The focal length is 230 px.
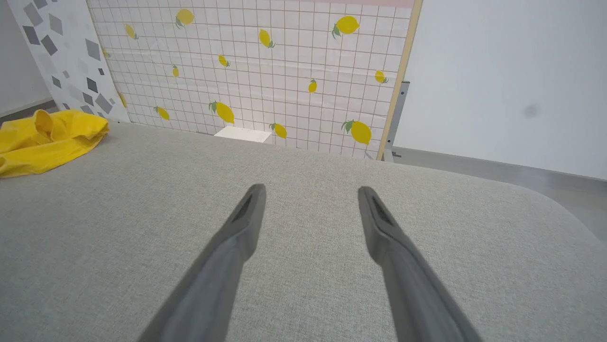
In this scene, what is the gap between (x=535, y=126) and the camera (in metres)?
0.87

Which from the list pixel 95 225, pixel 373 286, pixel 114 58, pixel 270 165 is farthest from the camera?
pixel 114 58

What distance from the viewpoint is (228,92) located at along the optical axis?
3.100 feet

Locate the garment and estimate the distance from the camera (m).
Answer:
[45,139], 0.373 m

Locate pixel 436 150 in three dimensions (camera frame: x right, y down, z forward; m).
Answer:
(0.590, -0.090, 1.026)

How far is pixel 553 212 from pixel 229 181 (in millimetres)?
526

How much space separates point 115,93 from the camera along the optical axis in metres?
1.09

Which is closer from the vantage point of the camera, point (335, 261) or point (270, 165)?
point (335, 261)

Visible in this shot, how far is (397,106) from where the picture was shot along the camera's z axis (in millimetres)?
954

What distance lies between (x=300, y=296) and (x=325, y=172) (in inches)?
8.24

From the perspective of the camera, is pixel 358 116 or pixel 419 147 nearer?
pixel 358 116

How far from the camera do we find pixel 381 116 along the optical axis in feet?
2.76

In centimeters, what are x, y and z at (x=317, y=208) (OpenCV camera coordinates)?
(2.0, 5.0, 30.6)

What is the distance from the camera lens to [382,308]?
0.677 ft

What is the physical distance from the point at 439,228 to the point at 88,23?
1.42 m

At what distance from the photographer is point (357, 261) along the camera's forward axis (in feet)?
0.80

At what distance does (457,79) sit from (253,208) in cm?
103.9

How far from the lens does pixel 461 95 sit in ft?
2.90
